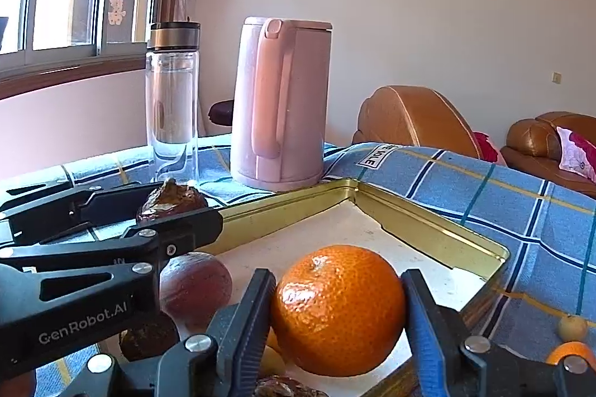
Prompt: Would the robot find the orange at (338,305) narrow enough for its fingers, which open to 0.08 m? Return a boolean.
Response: true

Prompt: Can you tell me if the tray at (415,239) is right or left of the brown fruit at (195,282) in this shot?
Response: right

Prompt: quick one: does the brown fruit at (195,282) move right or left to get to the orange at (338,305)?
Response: right

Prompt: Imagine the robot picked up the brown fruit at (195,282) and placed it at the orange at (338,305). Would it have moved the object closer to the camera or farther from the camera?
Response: closer

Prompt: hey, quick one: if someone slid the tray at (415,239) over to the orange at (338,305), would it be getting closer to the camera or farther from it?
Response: closer

